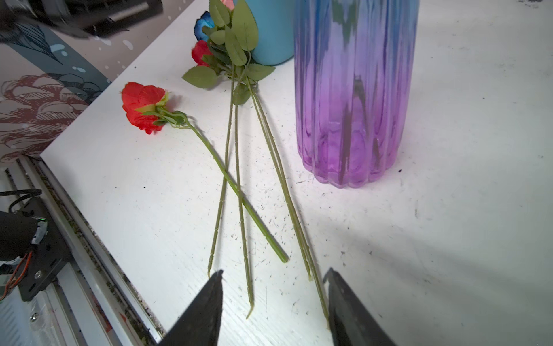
- If the image is read out row by row starting from the top, is the blue vase at pixel (273, 13) reached before the red rose at pixel (140, 97)?
= yes
- In the camera image, the red rose at pixel (140, 97) is present on which side of the purple vase at pixel (354, 45): right or left?
= left
- Is it correct to say that the purple vase at pixel (354, 45) sits farther from the camera than the leaf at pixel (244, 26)?
= no
- To drag the red rose at pixel (140, 97) toward the middle of the image, which side of it do you hold, right or left?
= right
- Could a small leftward step, from the camera's view, help line the gripper up with the leaf?
= yes
- If a radar at the camera scanned the scene, which of the purple vase at pixel (354, 45) or the blue vase at pixel (273, 13) would give the shorter echo delay?
= the purple vase
